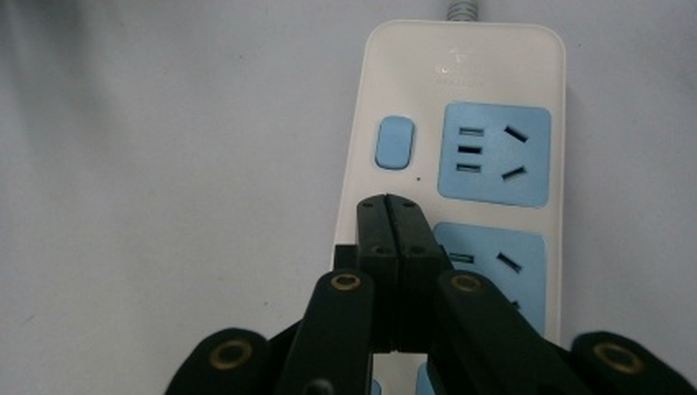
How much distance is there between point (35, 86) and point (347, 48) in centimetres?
16.9

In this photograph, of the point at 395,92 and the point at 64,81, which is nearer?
the point at 395,92

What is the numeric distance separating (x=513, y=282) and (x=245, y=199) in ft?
0.359

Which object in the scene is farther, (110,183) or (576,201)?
(110,183)

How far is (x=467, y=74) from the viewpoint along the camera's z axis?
4.88 inches

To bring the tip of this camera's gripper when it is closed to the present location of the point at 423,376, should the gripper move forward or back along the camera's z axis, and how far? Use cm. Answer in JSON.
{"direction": "back", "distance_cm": 1.8}

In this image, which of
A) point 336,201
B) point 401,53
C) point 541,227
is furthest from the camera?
point 336,201

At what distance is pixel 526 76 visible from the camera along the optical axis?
0.396 feet

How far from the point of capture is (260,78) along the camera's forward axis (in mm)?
170

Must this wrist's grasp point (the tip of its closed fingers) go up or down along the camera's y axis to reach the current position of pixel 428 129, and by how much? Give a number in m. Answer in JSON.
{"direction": "up", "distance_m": 0.030}

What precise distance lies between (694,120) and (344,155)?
0.137m

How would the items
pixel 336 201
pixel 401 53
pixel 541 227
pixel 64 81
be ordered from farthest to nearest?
pixel 64 81, pixel 336 201, pixel 401 53, pixel 541 227

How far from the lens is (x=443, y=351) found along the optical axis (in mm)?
68

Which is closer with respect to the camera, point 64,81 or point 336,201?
point 336,201

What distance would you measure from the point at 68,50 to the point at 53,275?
0.121 m

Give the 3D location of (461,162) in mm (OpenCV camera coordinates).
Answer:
(37, -12, 117)

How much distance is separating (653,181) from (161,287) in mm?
202

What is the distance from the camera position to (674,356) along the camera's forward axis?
4.76 inches

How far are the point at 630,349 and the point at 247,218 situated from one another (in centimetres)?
13.3

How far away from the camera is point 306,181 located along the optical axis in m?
0.154

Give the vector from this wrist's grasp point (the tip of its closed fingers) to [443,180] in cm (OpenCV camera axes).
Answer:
(2.2, -1.2, 0.4)

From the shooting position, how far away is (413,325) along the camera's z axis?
0.075m

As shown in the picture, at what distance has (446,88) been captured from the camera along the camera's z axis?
12.4 cm

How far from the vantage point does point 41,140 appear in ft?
0.592

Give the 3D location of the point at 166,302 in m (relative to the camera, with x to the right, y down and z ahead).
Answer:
(-0.077, 0.044, 0.151)

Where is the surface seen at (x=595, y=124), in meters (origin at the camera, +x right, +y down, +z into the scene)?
(0.100, -0.029, 0.143)

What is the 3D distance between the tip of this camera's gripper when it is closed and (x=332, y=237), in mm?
39
